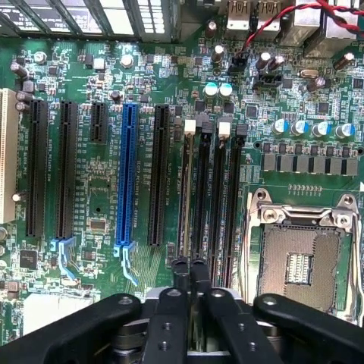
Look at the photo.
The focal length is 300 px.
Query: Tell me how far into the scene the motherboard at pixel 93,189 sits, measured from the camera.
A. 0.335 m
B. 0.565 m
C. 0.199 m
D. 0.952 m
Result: C
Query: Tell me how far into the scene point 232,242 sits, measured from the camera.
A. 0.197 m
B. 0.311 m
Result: A
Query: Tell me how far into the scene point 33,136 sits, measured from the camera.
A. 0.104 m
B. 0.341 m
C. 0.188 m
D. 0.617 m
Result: C
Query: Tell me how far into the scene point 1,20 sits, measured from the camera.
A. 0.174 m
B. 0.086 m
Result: A
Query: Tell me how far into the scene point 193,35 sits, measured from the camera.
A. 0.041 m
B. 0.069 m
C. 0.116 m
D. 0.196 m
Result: D
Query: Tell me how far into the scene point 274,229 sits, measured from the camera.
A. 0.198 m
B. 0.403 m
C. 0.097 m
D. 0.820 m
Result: A
